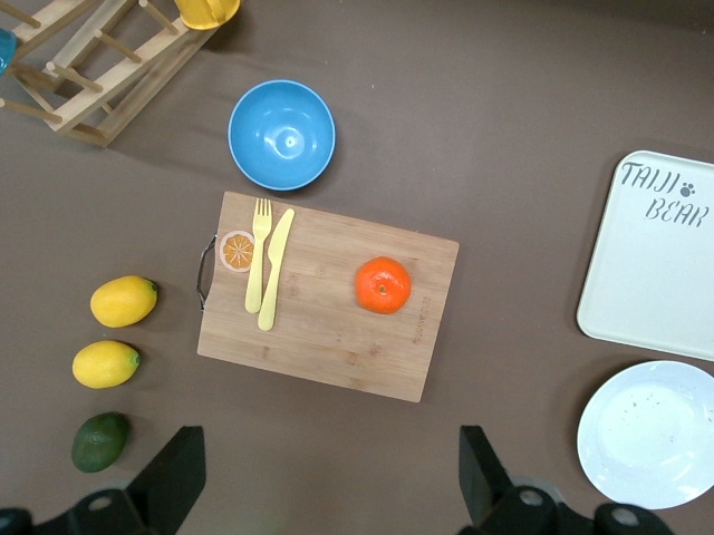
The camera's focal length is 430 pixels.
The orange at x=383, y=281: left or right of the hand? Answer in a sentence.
To center on the orange at x=383, y=281, the arm must translate right.
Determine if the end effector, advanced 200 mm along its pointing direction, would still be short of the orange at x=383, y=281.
Yes.
